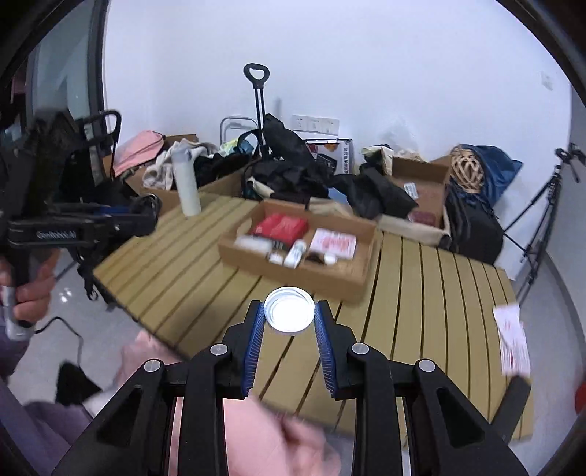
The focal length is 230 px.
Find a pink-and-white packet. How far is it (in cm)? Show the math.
Location: (333, 244)
Opposite edges: (311, 240), (355, 249)
Size in pixels = √((355 − 311)² + (249 − 240)²) = 45 px
Physical size ≈ 10.8 cm
Distance = focal length × physical size ÷ size in pixels = 230 × 10.8 ÷ 45 = 55.2 cm
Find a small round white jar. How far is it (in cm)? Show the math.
Location: (289, 310)
Opposite edges: (289, 286), (289, 335)
Size in pixels = 335 − 286 = 49 px
Physical size ≈ 2.9 cm
Distance = focal length × physical size ÷ size in pixels = 230 × 2.9 ÷ 49 = 13.6 cm
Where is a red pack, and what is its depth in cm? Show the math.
Location: (280, 226)
Opposite edges: (262, 220), (303, 235)
Size in pixels = √((303 − 262)² + (235 − 220)²) = 44 px
Physical size ≈ 11.5 cm
Distance = focal length × physical size ÷ size in pixels = 230 × 11.5 ÷ 44 = 60.1 cm
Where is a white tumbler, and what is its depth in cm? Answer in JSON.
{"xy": [187, 183], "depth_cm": 61.6}
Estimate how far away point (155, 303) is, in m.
0.408
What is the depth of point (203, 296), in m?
0.431
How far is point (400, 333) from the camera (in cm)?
35.9
